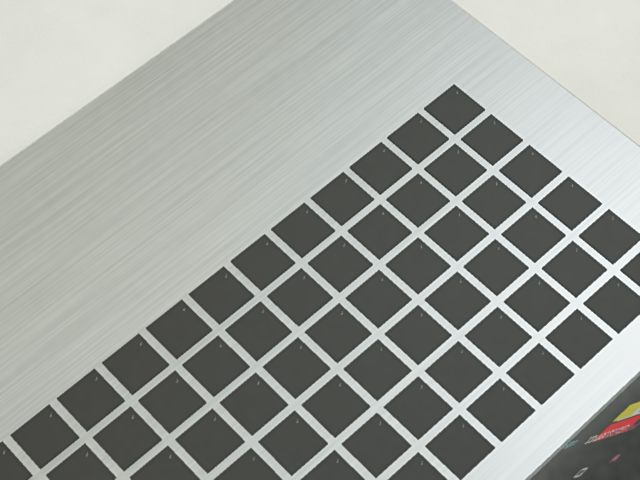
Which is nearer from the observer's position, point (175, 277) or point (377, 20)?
point (175, 277)

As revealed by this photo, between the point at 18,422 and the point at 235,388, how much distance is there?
72 millimetres

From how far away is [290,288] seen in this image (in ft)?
1.639

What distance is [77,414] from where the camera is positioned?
1.563 feet

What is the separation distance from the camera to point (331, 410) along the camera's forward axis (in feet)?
1.561

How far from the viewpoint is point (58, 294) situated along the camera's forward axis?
0.501 m

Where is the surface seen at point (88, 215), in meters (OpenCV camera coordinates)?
(-0.082, -0.009, 0.517)

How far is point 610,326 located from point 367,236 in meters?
0.089

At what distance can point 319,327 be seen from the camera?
1.613 ft

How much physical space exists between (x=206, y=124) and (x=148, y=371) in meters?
0.102

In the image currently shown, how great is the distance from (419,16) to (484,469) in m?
0.187

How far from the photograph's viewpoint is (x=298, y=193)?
52.1 centimetres

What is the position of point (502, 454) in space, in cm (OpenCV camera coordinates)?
(5.9, 6.9, 46.8)

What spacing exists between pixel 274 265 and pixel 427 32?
0.387 ft

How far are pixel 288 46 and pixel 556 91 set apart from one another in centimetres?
10.2

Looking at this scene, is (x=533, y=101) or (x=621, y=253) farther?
(x=533, y=101)

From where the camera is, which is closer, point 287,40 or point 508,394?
point 508,394

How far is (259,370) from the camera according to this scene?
1.590 ft

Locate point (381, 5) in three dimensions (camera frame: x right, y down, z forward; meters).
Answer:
(0.024, -0.091, 0.565)

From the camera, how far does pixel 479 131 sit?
20.96 inches

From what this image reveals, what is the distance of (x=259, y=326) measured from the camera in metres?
0.492
